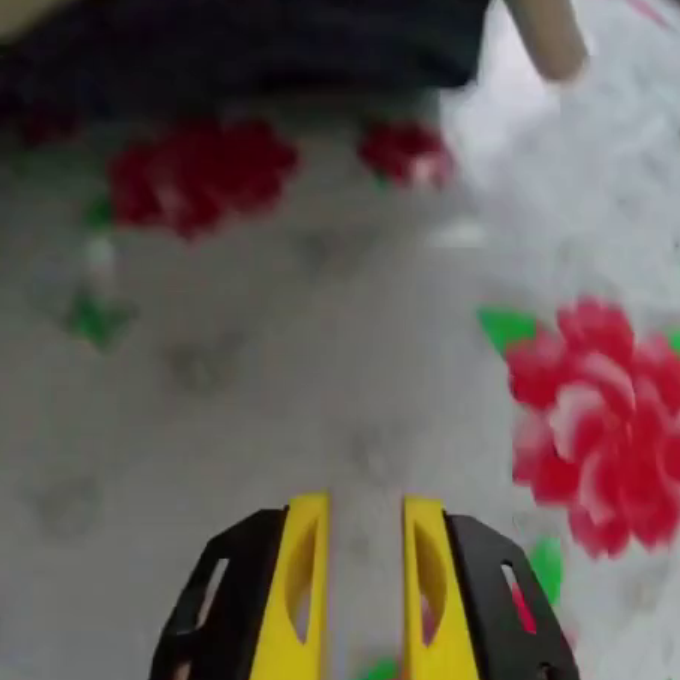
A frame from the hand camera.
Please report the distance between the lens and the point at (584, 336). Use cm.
approximately 32.6 cm
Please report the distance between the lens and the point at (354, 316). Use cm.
approximately 30.7 cm
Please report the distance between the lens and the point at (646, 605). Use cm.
approximately 23.6 cm
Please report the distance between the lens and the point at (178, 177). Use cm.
approximately 35.1 cm
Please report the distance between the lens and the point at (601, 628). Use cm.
approximately 22.7 cm
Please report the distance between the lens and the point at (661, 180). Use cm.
approximately 44.7 cm
